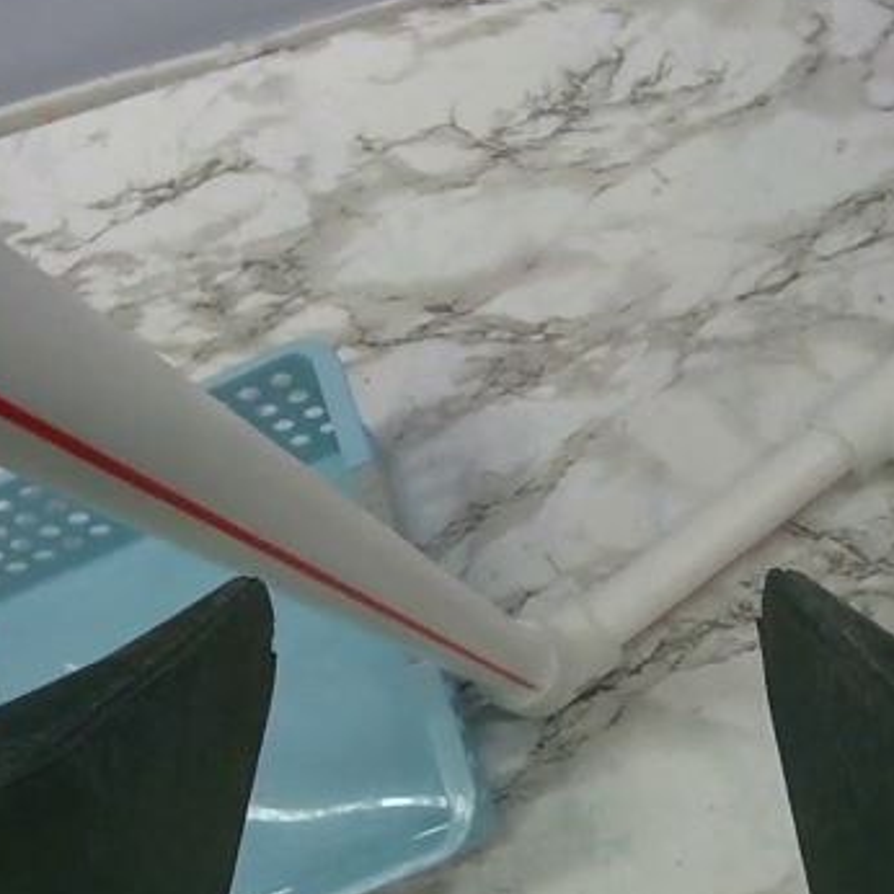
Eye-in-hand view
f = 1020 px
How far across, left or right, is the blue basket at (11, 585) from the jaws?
left: 254 mm

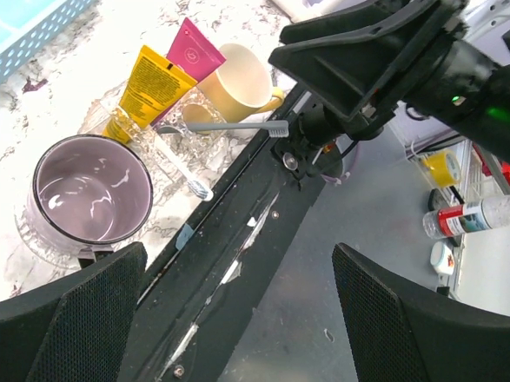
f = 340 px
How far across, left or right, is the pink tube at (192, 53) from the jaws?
left: 47 mm

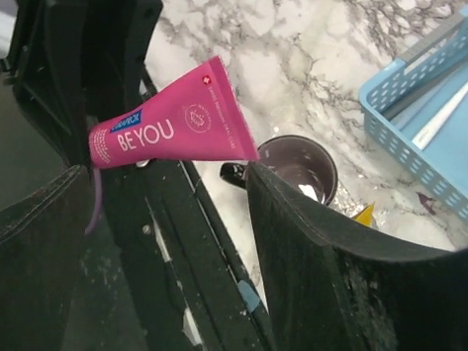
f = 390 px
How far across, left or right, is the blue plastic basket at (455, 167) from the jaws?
right: 304 mm

